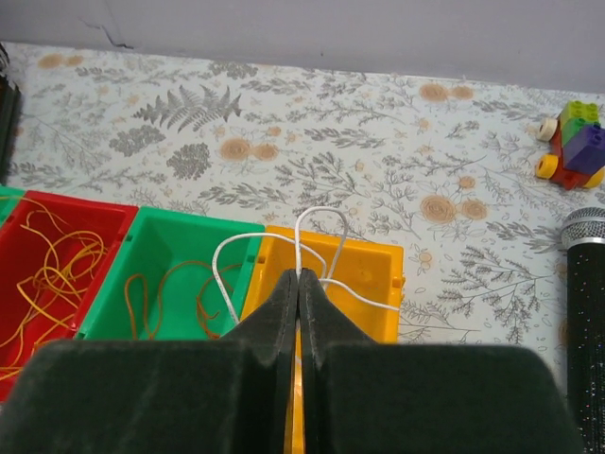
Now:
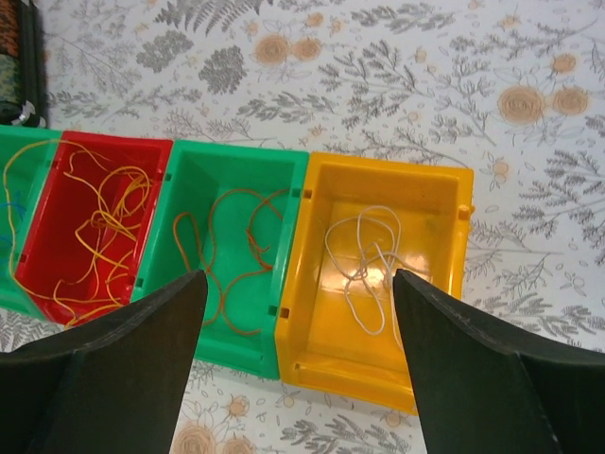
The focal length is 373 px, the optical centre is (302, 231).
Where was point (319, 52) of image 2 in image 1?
[276, 155]
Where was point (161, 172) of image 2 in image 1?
[122, 233]
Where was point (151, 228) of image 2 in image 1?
[104, 282]
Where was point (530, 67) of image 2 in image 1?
[443, 182]
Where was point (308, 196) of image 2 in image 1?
[262, 261]
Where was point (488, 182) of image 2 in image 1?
[416, 268]
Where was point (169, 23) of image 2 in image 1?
[146, 119]
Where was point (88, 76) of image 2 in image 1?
[57, 152]
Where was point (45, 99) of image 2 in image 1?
[7, 168]
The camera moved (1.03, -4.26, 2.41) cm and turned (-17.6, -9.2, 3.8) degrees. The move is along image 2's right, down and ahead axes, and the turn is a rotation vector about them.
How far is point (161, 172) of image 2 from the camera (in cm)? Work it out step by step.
In image 1: (122, 233)
Lens distortion: small
Without the rotation = (122, 233) rotated by (17.6, 9.2, -3.8) degrees = (182, 128)
Disparity in y = 128 − 172 = -44 px
Pixels from centre = 128 − 231 = -103 px
Depth = (focal length × move down − pixels from centre × move ahead) / disparity = (373 × (-4.26) − (-103) × 2.41) / (-44) = (-1588.98 − (-248.23)) / (-44) = -1340.75 / (-44) = 30.5 cm
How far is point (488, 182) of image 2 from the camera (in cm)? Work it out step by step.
In image 1: (416, 268)
Lens distortion: small
Without the rotation = (416, 268) rotated by (17.6, 9.2, -3.8) degrees = (488, 140)
Disparity in y = 140 − 182 = -42 px
Pixels from centre = 140 − 231 = -91 px
Depth = (focal length × move down − pixels from centre × move ahead) / disparity = (373 × (-4.26) − (-91) × 2.41) / (-42) = (-1588.98 − (-219.31)) / (-42) = -1369.67 / (-42) = 32.6 cm
